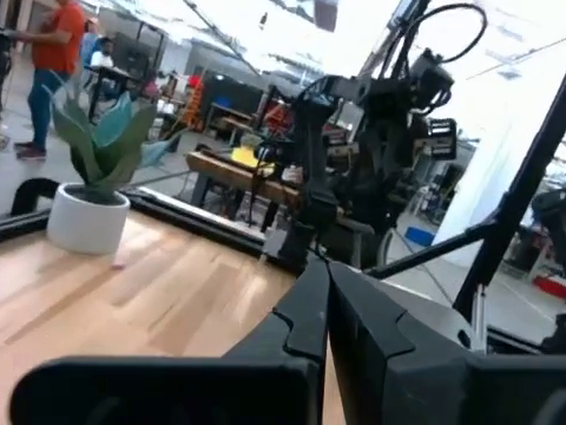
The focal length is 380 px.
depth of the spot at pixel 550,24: 3.910 meters
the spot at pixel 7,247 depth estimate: 0.488 meters
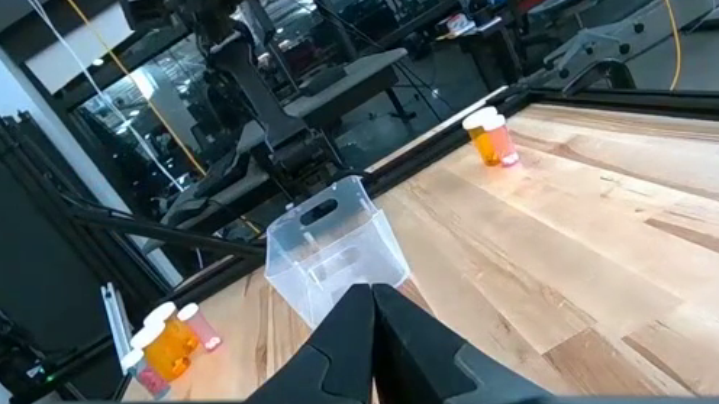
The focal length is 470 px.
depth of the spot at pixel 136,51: 3.427 meters
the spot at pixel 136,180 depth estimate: 3.675 meters
